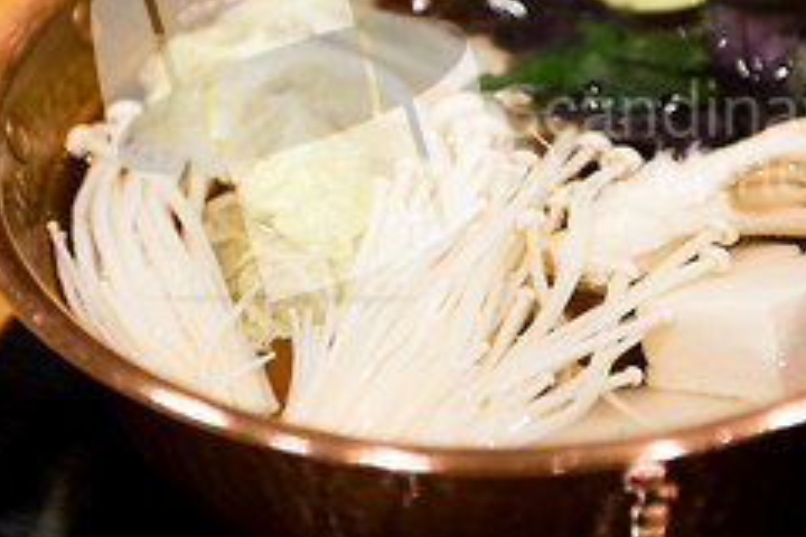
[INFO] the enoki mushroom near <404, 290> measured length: 11.7 cm
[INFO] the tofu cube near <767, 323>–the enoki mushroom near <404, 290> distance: 6.8 cm
